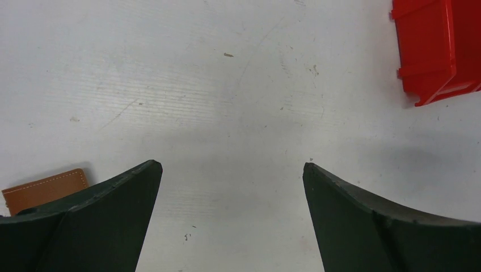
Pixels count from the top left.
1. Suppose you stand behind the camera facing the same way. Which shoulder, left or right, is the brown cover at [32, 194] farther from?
Right.
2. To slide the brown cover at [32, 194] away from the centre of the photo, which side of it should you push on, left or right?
Right.
